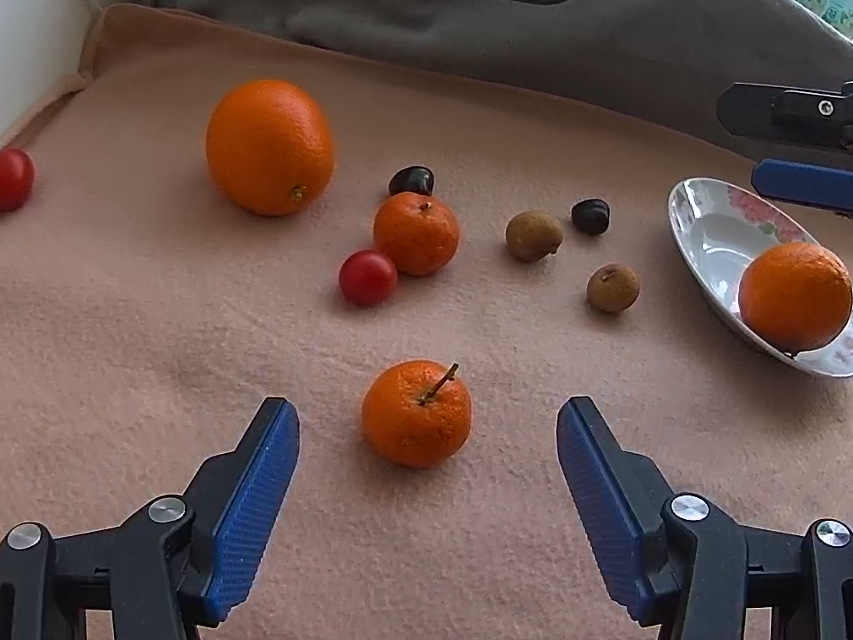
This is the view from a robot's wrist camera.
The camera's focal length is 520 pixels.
depth reading for the tomato at [365, 276]: 217 mm.
width across the tomato at [365, 276]: 25 mm.
